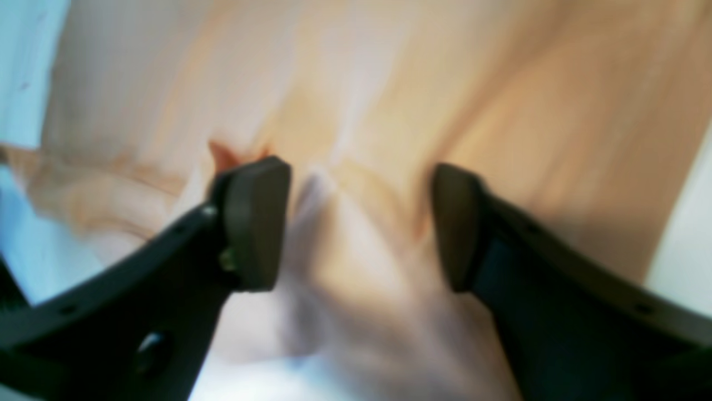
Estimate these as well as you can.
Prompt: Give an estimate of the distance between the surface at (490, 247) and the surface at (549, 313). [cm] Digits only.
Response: 2.1

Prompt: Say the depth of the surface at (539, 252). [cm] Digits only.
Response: 6.6

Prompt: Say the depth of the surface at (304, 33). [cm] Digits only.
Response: 16.7

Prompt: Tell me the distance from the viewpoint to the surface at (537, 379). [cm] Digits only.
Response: 6.9

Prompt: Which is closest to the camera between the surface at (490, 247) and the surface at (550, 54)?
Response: surface at (490, 247)

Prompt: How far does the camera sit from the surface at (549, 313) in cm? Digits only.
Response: 6.4

